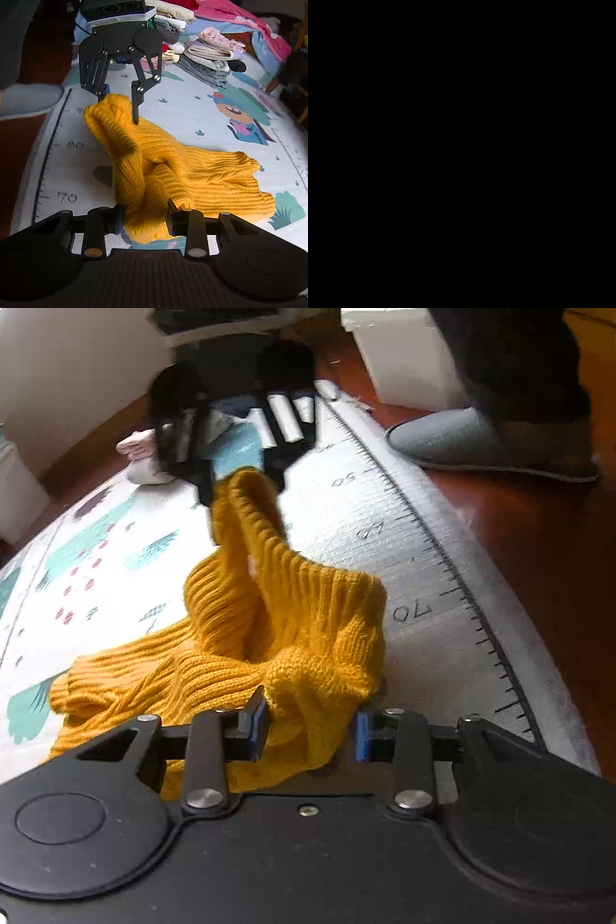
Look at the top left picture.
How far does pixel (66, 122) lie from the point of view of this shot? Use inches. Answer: Approximately 12.3 inches.
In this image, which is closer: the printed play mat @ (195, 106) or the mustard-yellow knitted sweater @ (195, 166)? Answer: The mustard-yellow knitted sweater.
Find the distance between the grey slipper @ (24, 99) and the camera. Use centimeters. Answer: Approximately 28.8 centimeters.
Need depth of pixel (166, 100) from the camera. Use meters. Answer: Approximately 0.467 meters.
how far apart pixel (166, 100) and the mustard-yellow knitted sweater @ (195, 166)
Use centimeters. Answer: Approximately 25.0 centimeters.
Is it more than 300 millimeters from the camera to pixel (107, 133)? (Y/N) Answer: N.
